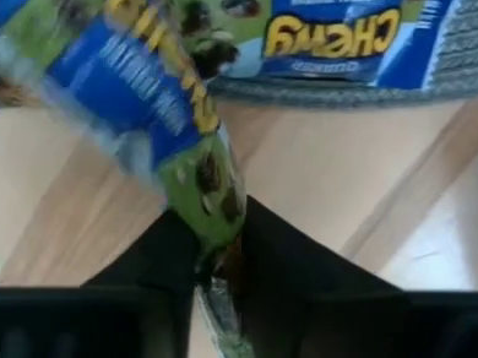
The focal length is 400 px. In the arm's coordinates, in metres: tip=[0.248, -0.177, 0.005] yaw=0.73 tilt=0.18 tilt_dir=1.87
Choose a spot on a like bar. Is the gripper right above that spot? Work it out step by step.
Like bar: at (324, 20)
Spot straight below the gripper: (217, 214)
Error right in the image ≈ 0.023 m
Error up in the image ≈ 0.051 m
Image right, in the arm's axes = (cos(yaw), sin(yaw)) = (cos(0.73), sin(0.73)) = (0.745, 0.667)
Image up, in the arm's axes = (-sin(yaw), cos(yaw)) = (-0.667, 0.745)
Move = error right · image right + error up · image up = 0.023 · (0.745, 0.667) + 0.051 · (-0.667, 0.745) = (-0.017, 0.053) m
New position = tip + move = (0.248, -0.177) + (-0.017, 0.053) = (0.231, -0.124) m
Distance to move = √((-0.017)² + 0.053²) = 0.056 m
Lined up (within 0.02 m)? 0.056 ≥ 0.02, so no
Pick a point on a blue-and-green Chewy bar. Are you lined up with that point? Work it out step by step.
Blue-and-green Chewy bar: at (117, 66)
Spot straight below the gripper: (217, 214)
Error right in the image ≈ -0.023 m
Error up in the image ≈ 0.040 m
Image right, in the arm's axes = (cos(yaw), sin(yaw)) = (cos(0.73), sin(0.73)) = (0.745, 0.667)
Image up, in the arm's axes = (-sin(yaw), cos(yaw)) = (-0.667, 0.745)
Move = error right · image right + error up · image up = -0.023 · (0.745, 0.667) + 0.040 · (-0.667, 0.745) = (-0.044, 0.014) m
New position = tip + move = (0.248, -0.177) + (-0.044, 0.014) = (0.204, -0.163) m
Distance to move = √((-0.044)² + 0.014²) = 0.046 m
Lined up (within 0.02 m)? 0.046 ≥ 0.02, so no
